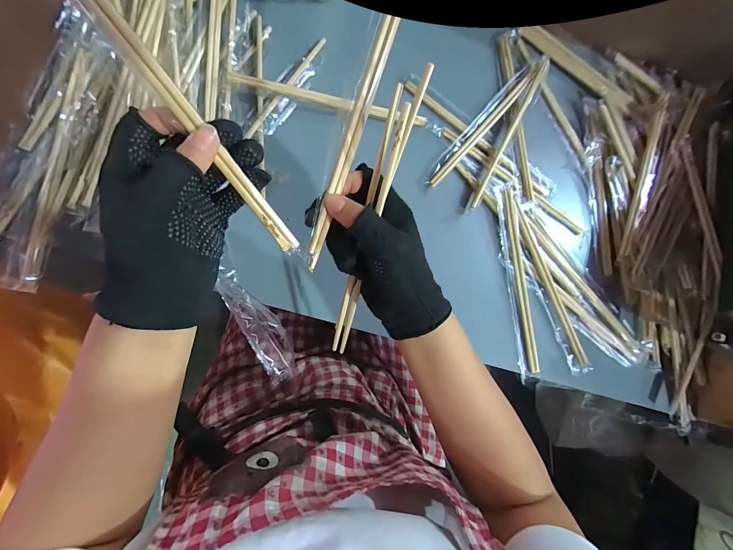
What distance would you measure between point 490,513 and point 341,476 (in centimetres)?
13.4

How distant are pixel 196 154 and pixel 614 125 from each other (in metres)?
0.534

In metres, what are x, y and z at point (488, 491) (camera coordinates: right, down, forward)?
(0.108, 0.192, 0.277)

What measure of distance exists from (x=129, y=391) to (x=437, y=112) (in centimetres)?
44.8

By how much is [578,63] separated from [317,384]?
1.920 ft

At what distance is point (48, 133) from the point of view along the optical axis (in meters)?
0.308

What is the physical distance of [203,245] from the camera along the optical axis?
22.2 centimetres

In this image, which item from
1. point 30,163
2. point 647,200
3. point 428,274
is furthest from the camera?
point 647,200

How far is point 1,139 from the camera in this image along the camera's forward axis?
0.297 meters

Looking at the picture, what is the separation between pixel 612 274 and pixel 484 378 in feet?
0.982

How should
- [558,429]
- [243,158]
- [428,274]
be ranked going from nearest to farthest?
[243,158], [428,274], [558,429]

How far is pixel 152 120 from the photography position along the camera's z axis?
21.2cm

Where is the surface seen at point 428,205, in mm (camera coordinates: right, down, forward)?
(82, -93, 416)

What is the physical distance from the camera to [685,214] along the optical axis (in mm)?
428

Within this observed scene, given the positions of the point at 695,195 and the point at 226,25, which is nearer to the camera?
the point at 226,25

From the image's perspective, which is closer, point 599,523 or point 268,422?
point 268,422

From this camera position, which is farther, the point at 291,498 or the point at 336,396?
the point at 336,396

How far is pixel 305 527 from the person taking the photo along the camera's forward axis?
7.95 inches

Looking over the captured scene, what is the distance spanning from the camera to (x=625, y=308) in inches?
17.01

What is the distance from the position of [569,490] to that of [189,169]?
1.399m

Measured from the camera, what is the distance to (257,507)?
0.681 feet

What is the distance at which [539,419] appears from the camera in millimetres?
899

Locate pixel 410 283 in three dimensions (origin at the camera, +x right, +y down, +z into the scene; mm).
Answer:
(34, 7, 244)
